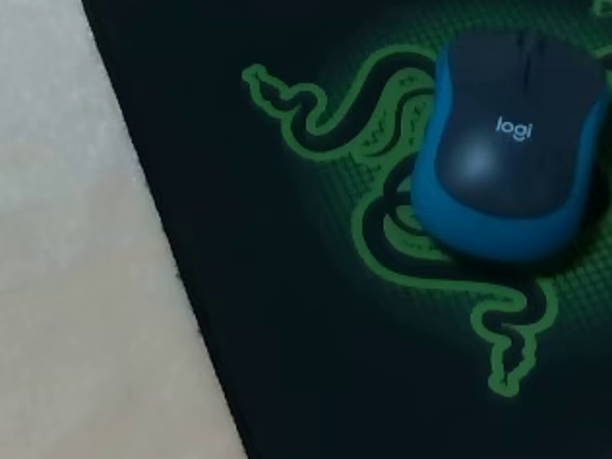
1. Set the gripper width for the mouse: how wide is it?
5.4 cm
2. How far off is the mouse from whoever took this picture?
36.6 cm
